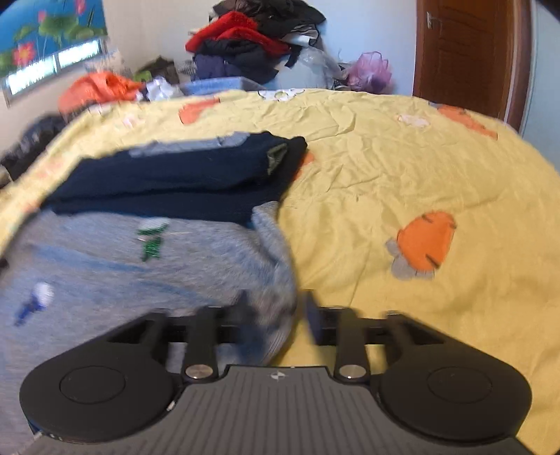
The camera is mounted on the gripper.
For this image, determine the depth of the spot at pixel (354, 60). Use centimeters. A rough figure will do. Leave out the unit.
169

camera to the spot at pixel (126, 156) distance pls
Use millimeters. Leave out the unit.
375

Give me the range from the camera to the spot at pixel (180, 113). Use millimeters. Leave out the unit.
480

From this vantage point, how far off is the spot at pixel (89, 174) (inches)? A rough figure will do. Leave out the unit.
13

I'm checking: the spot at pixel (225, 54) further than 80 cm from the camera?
Yes.

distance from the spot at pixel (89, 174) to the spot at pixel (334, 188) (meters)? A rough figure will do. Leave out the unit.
0.35

